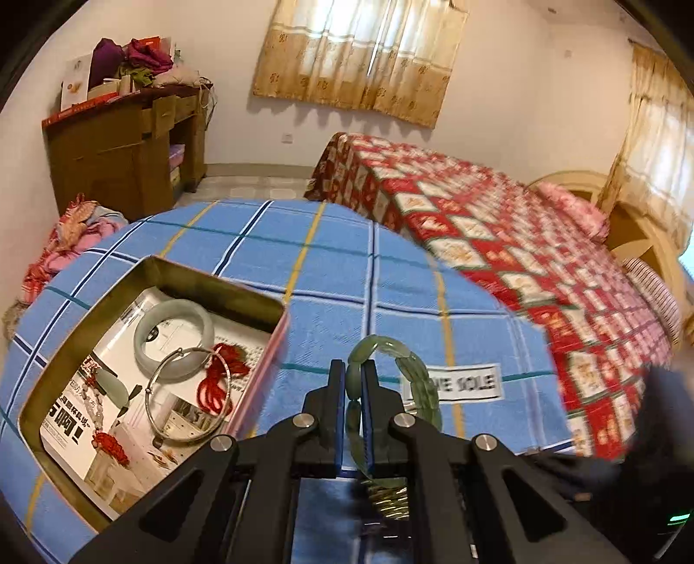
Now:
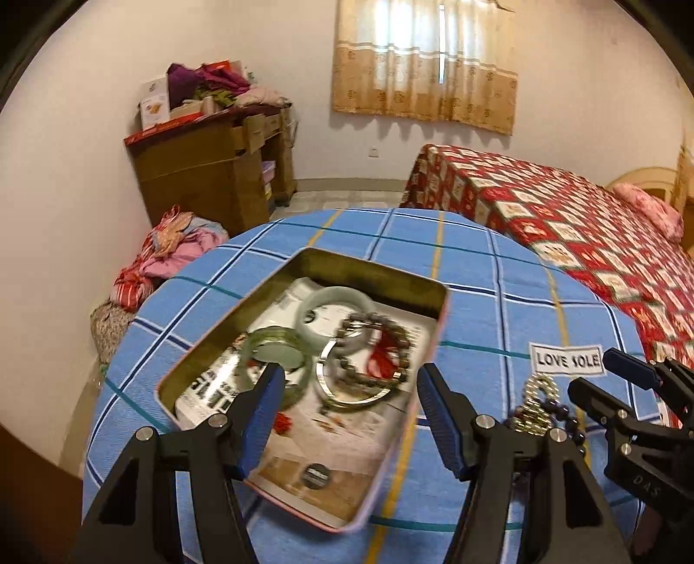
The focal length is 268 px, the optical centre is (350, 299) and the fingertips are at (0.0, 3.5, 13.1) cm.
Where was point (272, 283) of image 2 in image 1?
[111, 300]
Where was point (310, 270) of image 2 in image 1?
[156, 280]
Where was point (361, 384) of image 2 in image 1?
[191, 415]
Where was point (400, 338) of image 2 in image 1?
[233, 362]
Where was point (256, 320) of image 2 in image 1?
[100, 340]
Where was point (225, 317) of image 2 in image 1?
[65, 341]
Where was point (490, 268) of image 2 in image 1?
[364, 272]
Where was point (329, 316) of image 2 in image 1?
[169, 334]
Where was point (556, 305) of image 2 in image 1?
[442, 315]
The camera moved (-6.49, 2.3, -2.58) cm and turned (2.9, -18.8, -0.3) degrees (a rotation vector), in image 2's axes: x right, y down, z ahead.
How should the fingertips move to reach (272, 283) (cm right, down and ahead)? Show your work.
Match in image 1: (111, 300)
Lens distortion: too large to triangulate
Depth ≈ 23.4 cm
Right of the camera ≈ -7.0 cm
Down from the camera ≈ -1.4 cm
Offset = (right, down, depth) − fingertips = (-7.0, -1.4, 23.4) − (0.0, 3.5, 13.1) = (-7.0, -4.9, 10.3) cm
Between the fingers? no
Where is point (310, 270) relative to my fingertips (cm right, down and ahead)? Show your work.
Match in image 1: (156, 280)
Lens distortion: too large to triangulate
Depth ≈ 27.7 cm
Right of the camera = (x − centre x) × depth ÷ focal length = (310 − 350) × 27.7 ÷ 268 = -4.1 cm
Down from the camera = (y − centre y) × depth ÷ focal length = (270 − 299) × 27.7 ÷ 268 = -3.0 cm
Offset = (right, down, depth) − fingertips = (-4.1, -3.0, 27.7) − (0.0, 3.5, 13.1) = (-4.1, -6.5, 14.6) cm
Between the fingers? no
